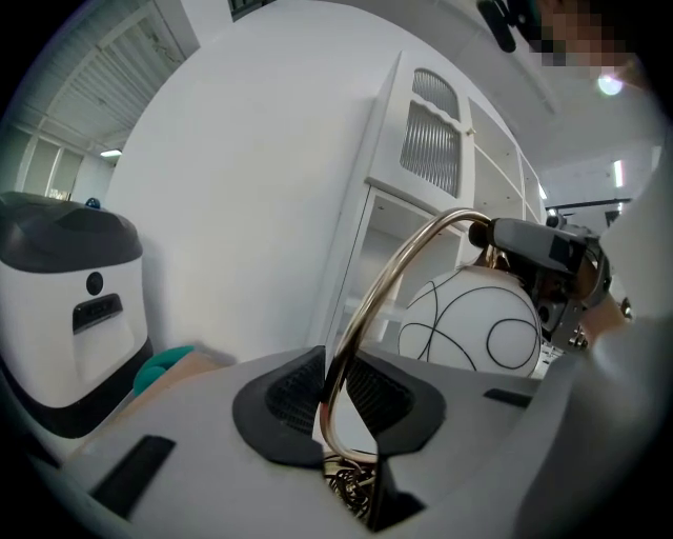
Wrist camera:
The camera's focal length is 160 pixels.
Pixel (302, 241) is how far from the camera, in cm? approx. 51.2 centimetres
Pixel (302, 163) is how far from the camera, in cm? approx. 49.1 centimetres
Pixel (439, 242) is how far from the camera, in cm? approx. 41.7 centimetres
Pixel (322, 226) is how far from the camera, in cm? approx. 51.8 centimetres
Pixel (367, 198) is how far from the camera, in cm? approx. 29.5 centimetres
Pixel (380, 131) is how far from the camera, in cm? approx. 27.2 centimetres
Tell me the distance from the viewpoint to pixel (270, 298). Use cm. approx. 51.0 centimetres
